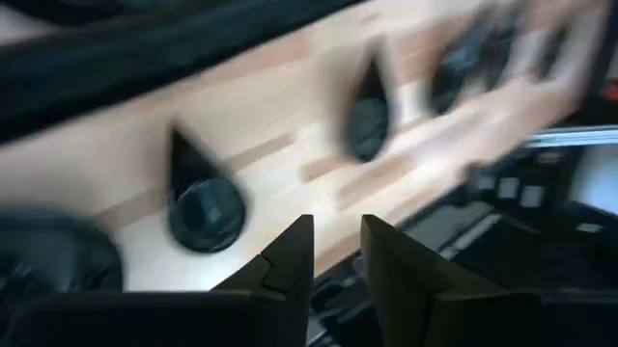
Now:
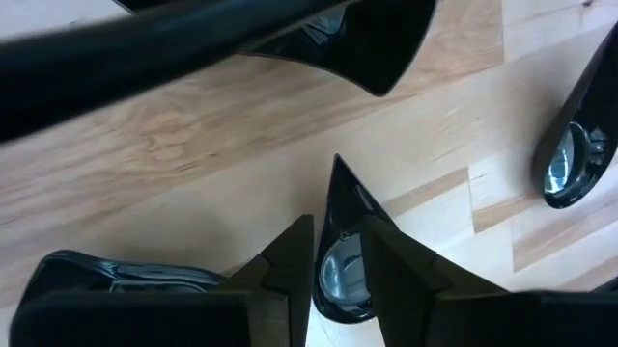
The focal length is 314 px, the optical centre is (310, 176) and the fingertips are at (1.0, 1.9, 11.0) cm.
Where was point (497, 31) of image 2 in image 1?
[305, 33]
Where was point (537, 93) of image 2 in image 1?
[340, 79]
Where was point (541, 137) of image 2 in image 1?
[347, 110]
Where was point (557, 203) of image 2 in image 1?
[367, 157]
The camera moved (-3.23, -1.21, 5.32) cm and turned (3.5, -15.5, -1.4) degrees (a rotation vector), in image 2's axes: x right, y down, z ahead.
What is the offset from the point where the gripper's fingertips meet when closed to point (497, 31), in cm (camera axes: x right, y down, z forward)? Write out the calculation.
In image 1: (305, 33)
Lens distortion: small
Corrected for the turn = (305, 33) rotated by (-3.5, 15.5, 1.4) degrees = (394, 52)
Shift in x = 394 - 497 = -103 px
Pixels from centre = 394 - 310 = 84 px
Depth = (focal length * move right - pixels from centre * move ahead) / shift = (314 * (-3.23) - 84 * 5.32) / (-103) = (-1014.22 - 446.88) / (-103) = -1461.1 / (-103) = 14.2 cm
Right of the camera ~ 8.6 cm
Down from the camera ~ -6.7 cm
From the fingertips = (right, down, depth) - fingertips = (8.6, -6.7, 14.2) - (1.0, 1.9, 11.0) = (7.6, -8.6, 3.2) cm
Between the fingers? no
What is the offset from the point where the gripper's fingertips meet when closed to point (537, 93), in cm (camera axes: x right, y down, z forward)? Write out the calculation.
In image 1: (340, 79)
Lens distortion: small
Corrected for the turn = (340, 79) rotated by (-3.5, 15.5, 1.4) degrees = (431, 96)
Shift in x = 431 - 537 = -106 px
Pixels from centre = 431 - 310 = 121 px
Depth = (focal length * move right - pixels from centre * move ahead) / shift = (314 * (-3.23) - 121 * 5.32) / (-106) = (-1014.22 - 643.72) / (-106) = -1657.94 / (-106) = 15.6 cm
Right of the camera = (x - centre x) * depth / focal length = (537 - 310) * 15.6 / 314 = 11.3 cm
Down from the camera = (y - centre y) * depth / focal length = (93 - 176) * 15.6 / 314 = -4.1 cm
From the fingertips = (right, down, depth) - fingertips = (11.3, -4.1, 15.6) - (1.0, 1.9, 11.0) = (10.3, -6.0, 4.6) cm
Between the fingers? no
